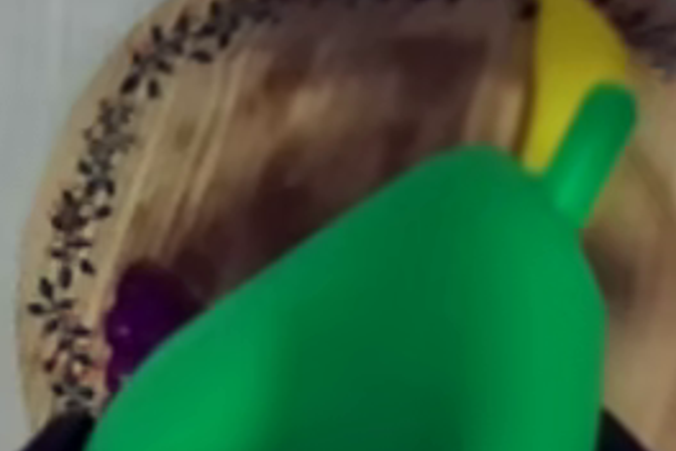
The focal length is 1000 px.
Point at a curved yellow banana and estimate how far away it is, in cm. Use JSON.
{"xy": [579, 49], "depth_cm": 31.8}
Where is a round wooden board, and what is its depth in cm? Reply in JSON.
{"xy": [329, 62], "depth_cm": 36.4}
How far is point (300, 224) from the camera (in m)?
0.372
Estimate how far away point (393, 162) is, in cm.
36.4
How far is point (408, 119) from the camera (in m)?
0.363
